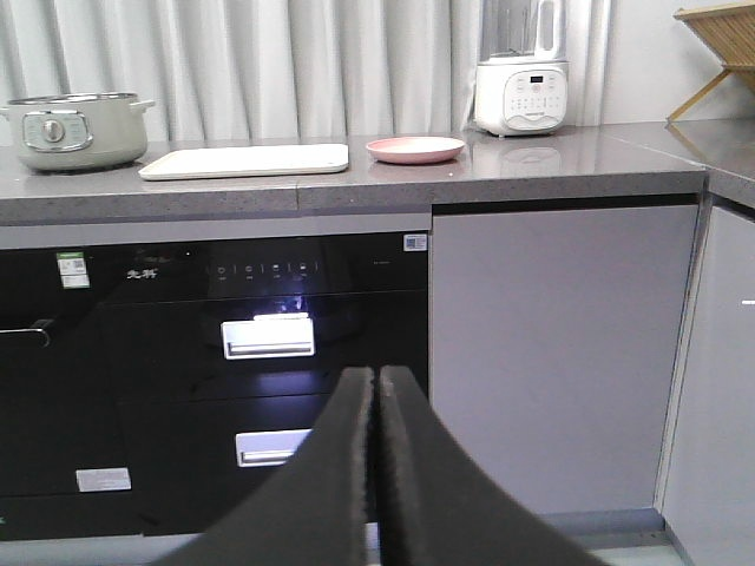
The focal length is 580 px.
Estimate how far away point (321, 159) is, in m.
1.151
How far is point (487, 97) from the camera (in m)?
1.402
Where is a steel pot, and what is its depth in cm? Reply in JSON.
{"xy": [64, 132], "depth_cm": 108.8}
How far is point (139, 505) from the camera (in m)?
1.209
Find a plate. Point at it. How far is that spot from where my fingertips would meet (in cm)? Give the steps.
Where the fingertips would meet: pixel (378, 410), depth: about 12.0 cm
Plate: pixel (431, 153), depth: about 108.7 cm
Forward = object depth - fingertip depth = 108.7 - 12.0 = 96.7 cm
Right of the fingertips: about 9.9 cm
Down from the fingertips: about -23.7 cm
Total distance = sqrt(forward^2 + right^2 + down^2) = sqrt(96.7^2 + 9.9^2 + (-23.7)^2) = 100.1 cm
